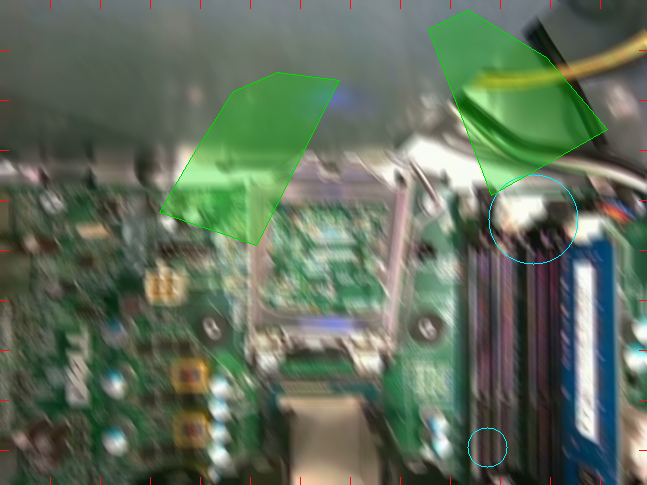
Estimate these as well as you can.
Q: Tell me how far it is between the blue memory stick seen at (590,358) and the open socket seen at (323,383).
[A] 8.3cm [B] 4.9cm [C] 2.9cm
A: A
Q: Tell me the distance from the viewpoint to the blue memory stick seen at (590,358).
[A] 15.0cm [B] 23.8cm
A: A
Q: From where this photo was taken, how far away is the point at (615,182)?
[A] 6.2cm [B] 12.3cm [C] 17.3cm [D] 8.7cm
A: C
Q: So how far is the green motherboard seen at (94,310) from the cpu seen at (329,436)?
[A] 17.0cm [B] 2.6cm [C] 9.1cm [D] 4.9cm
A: C
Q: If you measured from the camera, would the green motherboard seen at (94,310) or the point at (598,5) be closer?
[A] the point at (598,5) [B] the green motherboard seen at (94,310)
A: B
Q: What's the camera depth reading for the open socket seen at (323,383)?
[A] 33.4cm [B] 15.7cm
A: B
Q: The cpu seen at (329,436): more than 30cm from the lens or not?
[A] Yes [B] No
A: B
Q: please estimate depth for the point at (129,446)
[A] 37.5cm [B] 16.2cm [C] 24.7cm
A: B
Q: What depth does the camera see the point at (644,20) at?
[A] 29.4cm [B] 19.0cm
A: B
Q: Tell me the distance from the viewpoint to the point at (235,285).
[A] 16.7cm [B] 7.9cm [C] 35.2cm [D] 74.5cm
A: A
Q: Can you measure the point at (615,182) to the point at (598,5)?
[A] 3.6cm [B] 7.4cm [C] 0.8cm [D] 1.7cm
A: B
